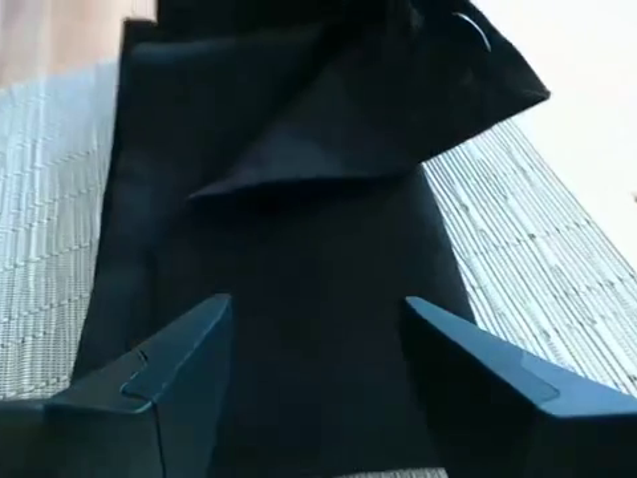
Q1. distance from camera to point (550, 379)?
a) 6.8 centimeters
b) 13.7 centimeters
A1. a

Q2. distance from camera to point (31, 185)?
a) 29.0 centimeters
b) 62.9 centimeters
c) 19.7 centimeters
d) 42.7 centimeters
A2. c

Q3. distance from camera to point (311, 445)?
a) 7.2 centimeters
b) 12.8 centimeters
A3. b

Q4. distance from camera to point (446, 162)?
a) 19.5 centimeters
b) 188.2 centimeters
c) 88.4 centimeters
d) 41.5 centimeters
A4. a

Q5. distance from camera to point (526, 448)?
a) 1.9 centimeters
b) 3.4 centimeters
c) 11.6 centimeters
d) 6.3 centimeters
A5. d

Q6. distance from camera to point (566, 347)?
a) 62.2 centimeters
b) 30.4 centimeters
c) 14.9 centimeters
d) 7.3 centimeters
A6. c

